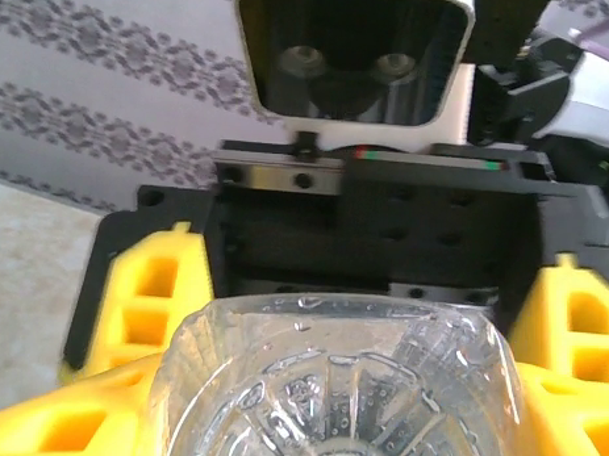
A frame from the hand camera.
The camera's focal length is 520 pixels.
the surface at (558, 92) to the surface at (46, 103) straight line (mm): 663
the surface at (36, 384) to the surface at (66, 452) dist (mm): 473
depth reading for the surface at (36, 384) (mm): 478
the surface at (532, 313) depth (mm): 122
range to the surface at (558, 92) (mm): 223
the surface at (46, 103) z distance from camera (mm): 694
